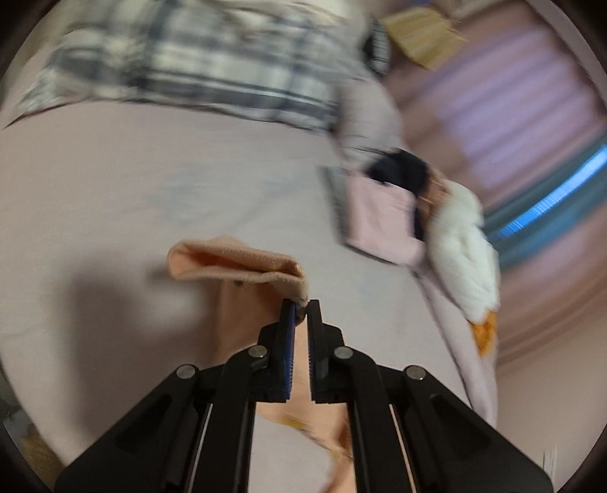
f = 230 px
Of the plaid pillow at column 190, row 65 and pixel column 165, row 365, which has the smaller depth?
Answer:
Pixel column 165, row 365, it seems.
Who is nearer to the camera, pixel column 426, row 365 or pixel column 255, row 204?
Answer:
The nearer one is pixel column 255, row 204.
